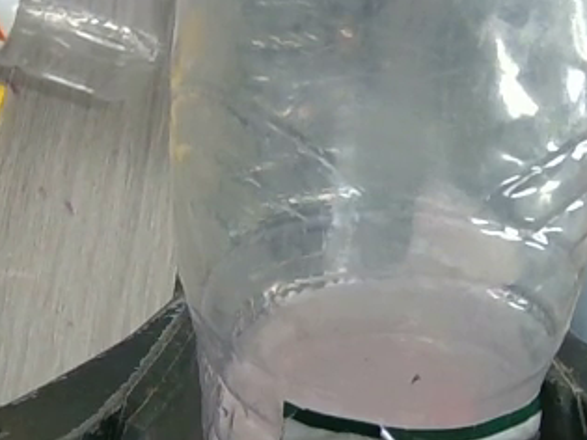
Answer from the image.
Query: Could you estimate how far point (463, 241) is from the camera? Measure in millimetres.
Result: 72 millimetres
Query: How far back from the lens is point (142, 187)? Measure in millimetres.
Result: 448 millimetres
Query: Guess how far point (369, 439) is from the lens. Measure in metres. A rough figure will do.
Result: 0.08 metres
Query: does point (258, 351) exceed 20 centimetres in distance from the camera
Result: nope
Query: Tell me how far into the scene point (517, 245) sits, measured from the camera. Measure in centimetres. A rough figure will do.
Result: 7 centimetres
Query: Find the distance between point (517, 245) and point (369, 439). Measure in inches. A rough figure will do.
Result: 1 inch
